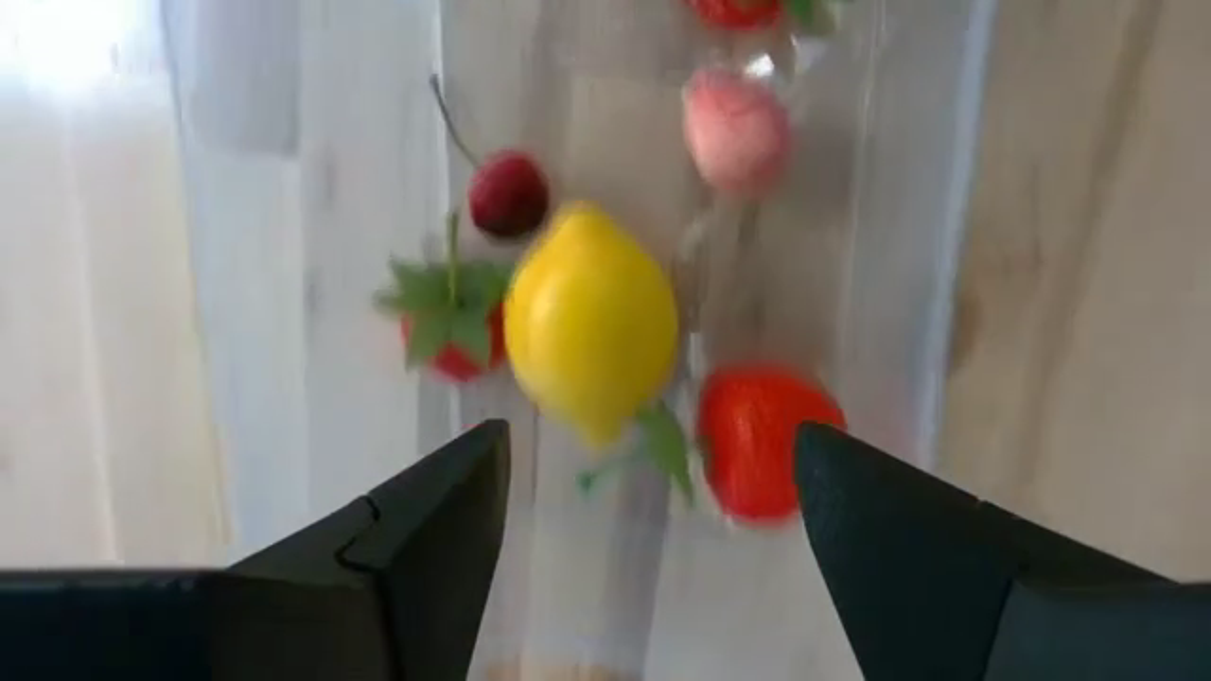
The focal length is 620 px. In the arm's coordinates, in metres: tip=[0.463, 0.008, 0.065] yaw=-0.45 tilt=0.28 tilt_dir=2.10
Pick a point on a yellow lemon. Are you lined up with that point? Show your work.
Yellow lemon: at (591, 303)
Where the gripper would land: (704, 366)
Gap right in the image: about -0.024 m
Gap up in the image: about 0.022 m
Image right, in the arm's axes = (cos(yaw), sin(yaw)) = (cos(-0.45), sin(-0.45)) = (0.900, -0.435)
Image up, in the arm's axes = (-sin(yaw), cos(yaw)) = (0.435, 0.900)
Move = gap right * image right + gap up * image up = -0.024 * (0.900, -0.435) + 0.022 * (0.435, 0.900) = (-0.012, 0.030) m
New position = tip + move = (0.463, 0.008) + (-0.012, 0.030) = (0.451, 0.038) m
Length of the move = sqrt((-0.012)^2 + 0.030^2) = 0.032 m
Lined up (within 0.02 m)? 0.032 >= 0.02, so no
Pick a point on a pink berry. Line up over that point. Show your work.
Pink berry: at (738, 122)
Where the gripper would land: (704, 366)
Gap right in the image: about 0.008 m
Gap up in the image: about 0.064 m
Image right, in the arm's axes = (cos(yaw), sin(yaw)) = (cos(-0.45), sin(-0.45)) = (0.900, -0.435)
Image up, in the arm's axes = (-sin(yaw), cos(yaw)) = (0.435, 0.900)
Move = gap right * image right + gap up * image up = 0.008 * (0.900, -0.435) + 0.064 * (0.435, 0.900) = (0.035, 0.054) m
New position = tip + move = (0.463, 0.008) + (0.035, 0.054) = (0.498, 0.062) m
Length of the move = sqrt(0.035^2 + 0.054^2) = 0.064 m
Lined up before the move (within 0.02 m)? 0.064 >= 0.02, so no
